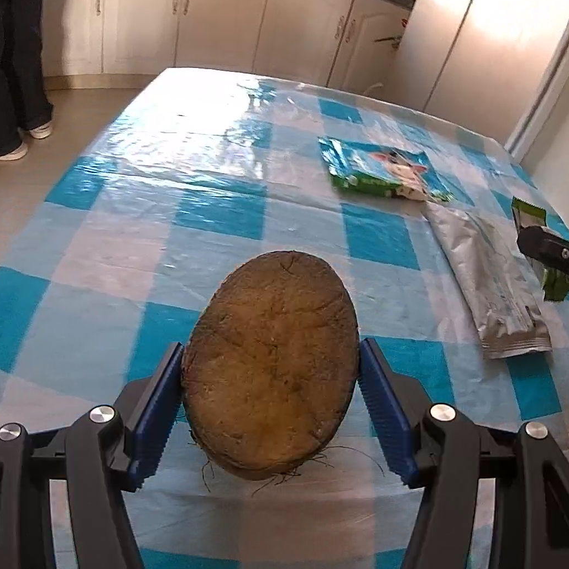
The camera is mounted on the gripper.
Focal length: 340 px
How wide is the brown oval slab at (x=270, y=359) from the gripper's point of view, in metres? Roughly is fine.
0.06
Between the brown oval slab at (x=270, y=359) and the white packet at (x=506, y=314), what's closest to the camera?
brown oval slab
How far apart are the brown oval slab at (x=270, y=359) and the white packet at (x=506, y=314) in real space, point to point, in metres? Roughly is fine.
0.18
